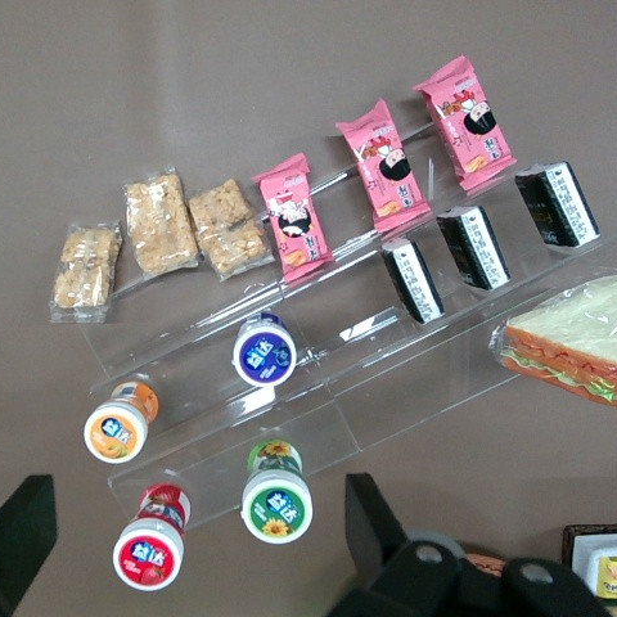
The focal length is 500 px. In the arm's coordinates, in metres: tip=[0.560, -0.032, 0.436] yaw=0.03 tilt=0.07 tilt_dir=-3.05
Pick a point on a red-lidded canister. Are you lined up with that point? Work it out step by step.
Red-lidded canister: at (149, 550)
Going straight down, the gripper lands at: (249, 324)
Gap right in the image: about -0.080 m
Gap up in the image: about -0.171 m
Image right, in the arm's axes = (cos(yaw), sin(yaw)) = (cos(0.03), sin(0.03)) = (1.000, 0.030)
Image up, in the arm's axes = (-sin(yaw), cos(yaw)) = (-0.030, 1.000)
Move = gap right * image right + gap up * image up = -0.080 * (1.000, 0.030) + (-0.171) * (-0.030, 1.000) = (-0.075, -0.173) m
Goal = tip + move = (0.560, -0.032) + (-0.075, -0.173) = (0.485, -0.205) m
Distance to move = sqrt((-0.075)^2 + (-0.173)^2) = 0.189 m
Lined up (within 0.02 m)? 0.189 >= 0.02, so no
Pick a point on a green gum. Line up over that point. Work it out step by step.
Green gum: at (275, 501)
Going straight down, the gripper lands at: (249, 324)
Gap right in the image: about 0.021 m
Gap up in the image: about -0.128 m
Image right, in the arm's axes = (cos(yaw), sin(yaw)) = (cos(0.03), sin(0.03)) = (1.000, 0.030)
Image up, in the arm's axes = (-sin(yaw), cos(yaw)) = (-0.030, 1.000)
Move = gap right * image right + gap up * image up = 0.021 * (1.000, 0.030) + (-0.128) * (-0.030, 1.000) = (0.025, -0.127) m
Goal = tip + move = (0.560, -0.032) + (0.025, -0.127) = (0.585, -0.159) m
Distance to move = sqrt(0.025^2 + (-0.127)^2) = 0.129 m
Already lined up (within 0.02 m)? 0.129 >= 0.02, so no
